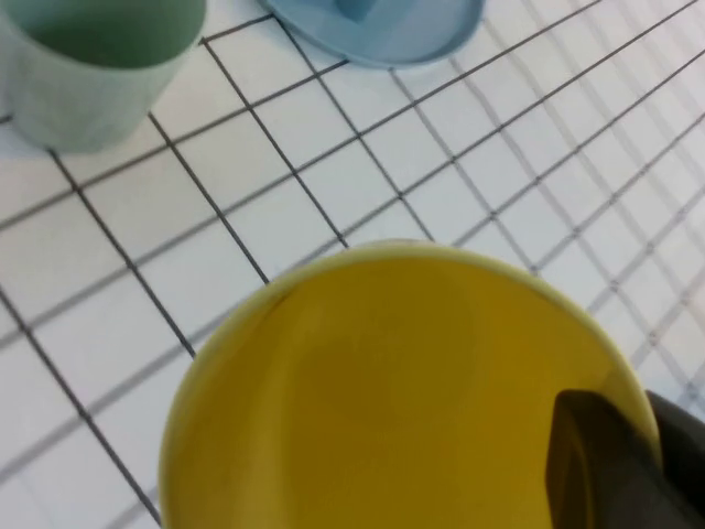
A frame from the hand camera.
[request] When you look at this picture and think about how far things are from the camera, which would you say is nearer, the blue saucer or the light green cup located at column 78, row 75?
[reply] light green cup
